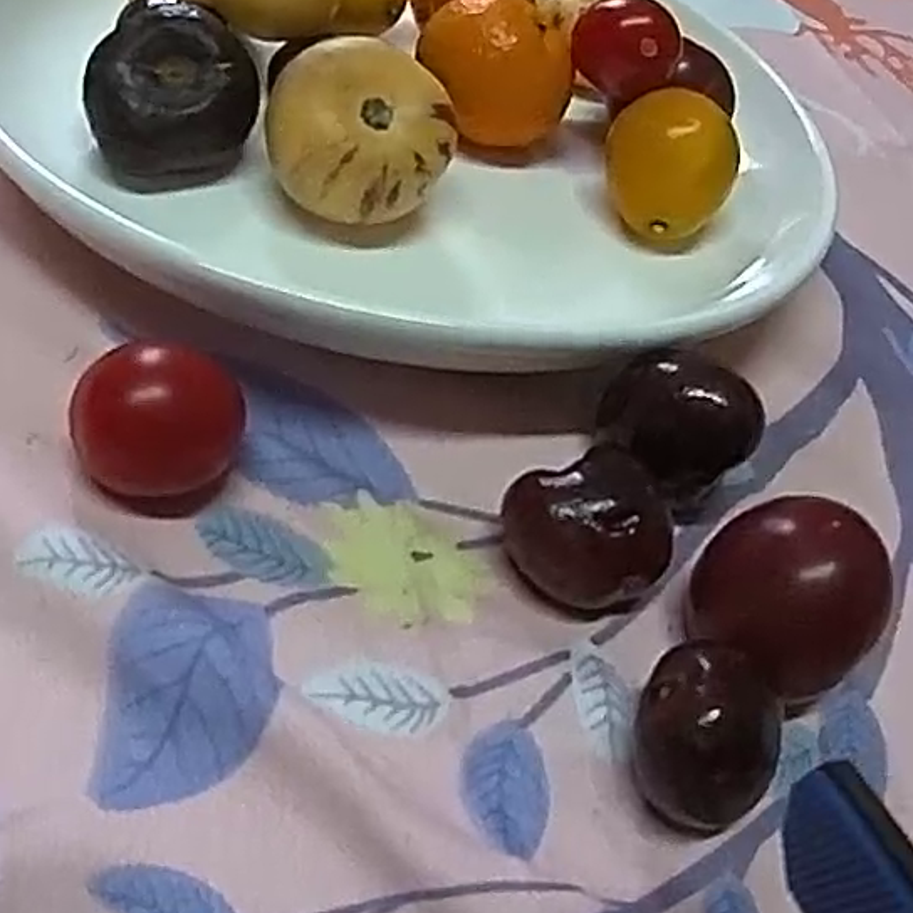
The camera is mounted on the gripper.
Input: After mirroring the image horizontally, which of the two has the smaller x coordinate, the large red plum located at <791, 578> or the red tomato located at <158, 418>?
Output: the large red plum
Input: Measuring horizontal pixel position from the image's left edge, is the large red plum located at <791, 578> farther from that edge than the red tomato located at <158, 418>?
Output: yes
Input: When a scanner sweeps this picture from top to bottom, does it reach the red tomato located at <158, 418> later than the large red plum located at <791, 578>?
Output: no
